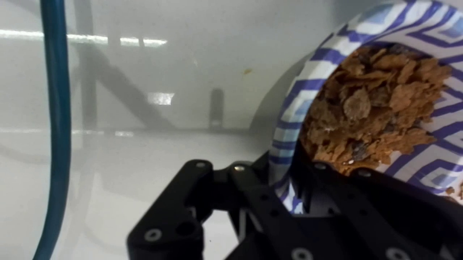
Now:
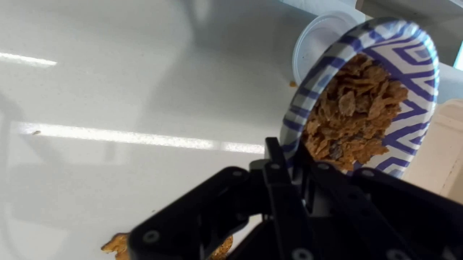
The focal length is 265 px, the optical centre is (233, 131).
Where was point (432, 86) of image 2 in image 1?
out of view
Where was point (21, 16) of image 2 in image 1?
out of view
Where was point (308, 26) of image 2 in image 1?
out of view
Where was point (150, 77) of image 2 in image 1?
out of view
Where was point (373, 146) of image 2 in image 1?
moved
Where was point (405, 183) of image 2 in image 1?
on the gripper
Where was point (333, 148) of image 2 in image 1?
moved
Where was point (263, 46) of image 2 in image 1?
out of view
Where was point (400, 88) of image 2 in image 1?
moved
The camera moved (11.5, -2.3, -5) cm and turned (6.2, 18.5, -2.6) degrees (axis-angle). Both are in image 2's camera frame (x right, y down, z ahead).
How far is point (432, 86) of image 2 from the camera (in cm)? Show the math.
In image 1: out of view, so can't triangulate
Depth by eye ≈ 18.2 cm
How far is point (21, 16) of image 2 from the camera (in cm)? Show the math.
In image 1: out of view, so can't triangulate
Depth by eye ≈ 19.1 cm
